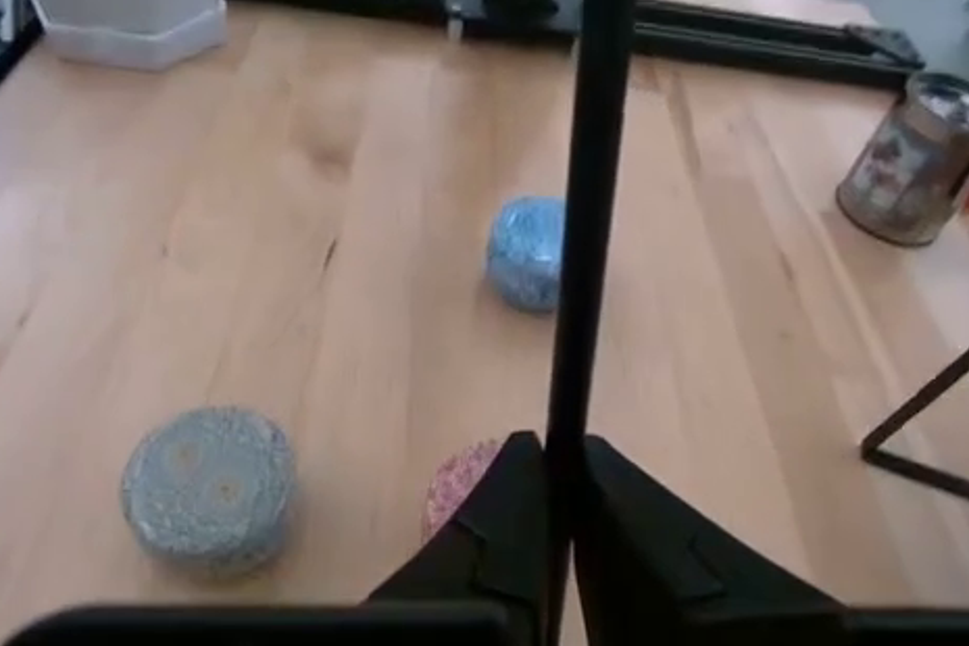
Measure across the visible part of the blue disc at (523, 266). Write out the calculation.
Real size ≈ 6.4 cm
Endpoints: (521, 309), (527, 196)
Apparent size = √((527 − 521)² + (309 − 196)²) = 113 px
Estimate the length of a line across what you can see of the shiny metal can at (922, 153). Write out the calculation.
Real size ≈ 6.4 cm
Endpoints: (881, 126), (966, 183)
Apparent size = √((966 − 881)² + (183 − 126)²) = 102 px
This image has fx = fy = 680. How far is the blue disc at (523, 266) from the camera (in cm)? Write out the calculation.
Depth = focal length × real size ÷ apparent size = 680 × 6.4 ÷ 113 = 38.5 cm
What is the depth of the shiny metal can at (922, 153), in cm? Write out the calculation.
Depth = focal length × real size ÷ apparent size = 680 × 6.4 ÷ 102 = 42.7 cm
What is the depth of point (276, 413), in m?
0.317
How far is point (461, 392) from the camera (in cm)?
34.0
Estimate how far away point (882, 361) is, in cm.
40.0
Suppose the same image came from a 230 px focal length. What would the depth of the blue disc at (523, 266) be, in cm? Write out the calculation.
Depth = focal length × real size ÷ apparent size = 230 × 6.4 ÷ 113 = 13.0 cm
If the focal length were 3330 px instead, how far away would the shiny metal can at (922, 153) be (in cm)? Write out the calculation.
Depth = focal length × real size ÷ apparent size = 3330 × 6.4 ÷ 102 = 208.9 cm
